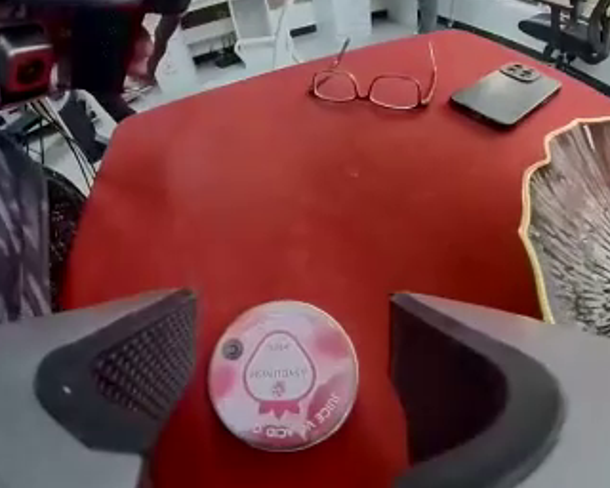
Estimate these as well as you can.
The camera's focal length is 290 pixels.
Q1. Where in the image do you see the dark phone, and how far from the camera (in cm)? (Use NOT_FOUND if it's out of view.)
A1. x=506, y=92, 25.1 centimeters

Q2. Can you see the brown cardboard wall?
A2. No

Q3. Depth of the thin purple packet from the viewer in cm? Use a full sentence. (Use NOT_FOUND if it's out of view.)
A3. NOT_FOUND

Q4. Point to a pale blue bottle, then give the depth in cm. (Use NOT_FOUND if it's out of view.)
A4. NOT_FOUND

